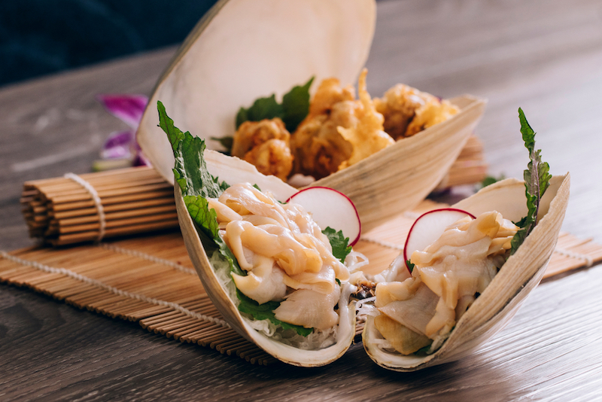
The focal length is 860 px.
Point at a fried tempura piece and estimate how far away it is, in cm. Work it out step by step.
Pixel: (337, 130)
Edges: (299, 172), (369, 95)
Span in the image = √((369 - 299)² + (172 - 95)²) = 104 px
Physical span ≈ 6.2 cm
Depth = focal length × physical span / span in the image = 860 × 6.2 / 104 = 51.3 cm
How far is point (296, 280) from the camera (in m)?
0.381
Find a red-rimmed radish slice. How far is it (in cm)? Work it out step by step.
Pixel: (430, 229)
Edges: (403, 249), (461, 209)
Span in the image = √((461 - 403)² + (249 - 209)²) = 70 px
Physical span ≈ 3.4 cm
Depth = focal length × physical span / span in the image = 860 × 3.4 / 70 = 41.8 cm
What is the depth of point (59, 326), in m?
0.433
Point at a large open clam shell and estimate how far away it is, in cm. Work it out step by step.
Pixel: (221, 294)
Edges: (205, 153), (307, 365)
Span in the image = √((307 - 205)² + (365 - 153)²) = 235 px
Physical span ≈ 10.3 cm
Depth = focal length × physical span / span in the image = 860 × 10.3 / 235 = 37.7 cm
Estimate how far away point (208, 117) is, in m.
0.562
